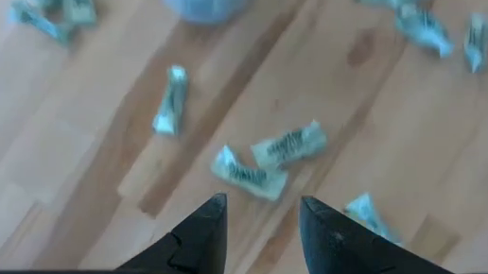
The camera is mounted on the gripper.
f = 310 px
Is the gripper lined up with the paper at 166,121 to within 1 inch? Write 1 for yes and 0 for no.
0
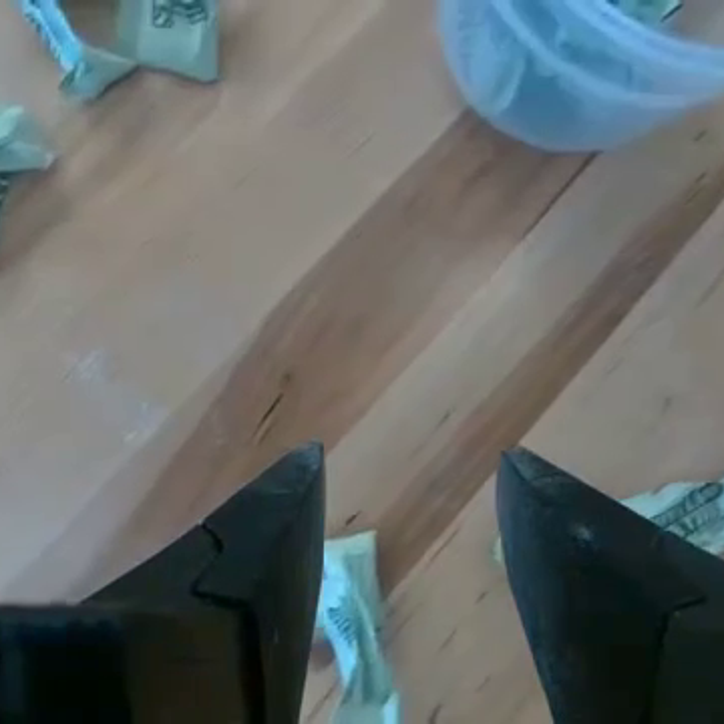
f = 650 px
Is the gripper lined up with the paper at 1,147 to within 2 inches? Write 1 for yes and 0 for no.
0
